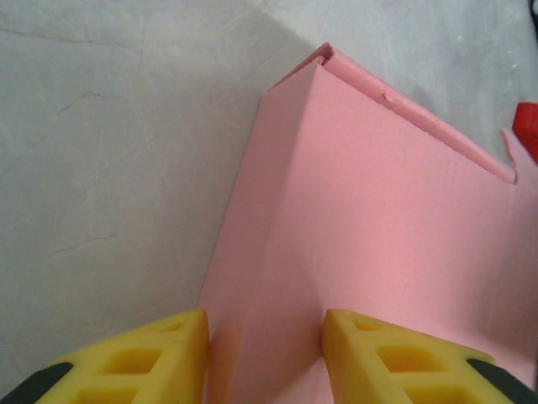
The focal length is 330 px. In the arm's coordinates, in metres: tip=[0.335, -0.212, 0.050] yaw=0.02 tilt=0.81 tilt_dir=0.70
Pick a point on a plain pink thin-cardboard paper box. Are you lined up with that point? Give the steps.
Plain pink thin-cardboard paper box: at (366, 209)
Going straight down, the gripper lands at: (266, 328)
Gap right in the picture ≈ 0.029 m
Gap up in the picture ≈ 0.032 m
Picture right, in the arm's axes = (cos(yaw), sin(yaw)) = (cos(0.02), sin(0.02)) = (1.000, 0.020)
Picture up, in the arm's axes = (-sin(yaw), cos(yaw)) = (-0.020, 1.000)
Move = gap right × picture right + gap up × picture up = 0.029 × (1.000, 0.020) + 0.032 × (-0.020, 1.000) = (0.028, 0.033) m
Target = tip + move = (0.335, -0.212) + (0.028, 0.033) = (0.363, -0.179) m
Distance to move = √(0.028² + 0.033²) = 0.043 m
Lined up (within 0.02 m)? 0.043 ≥ 0.02, so no
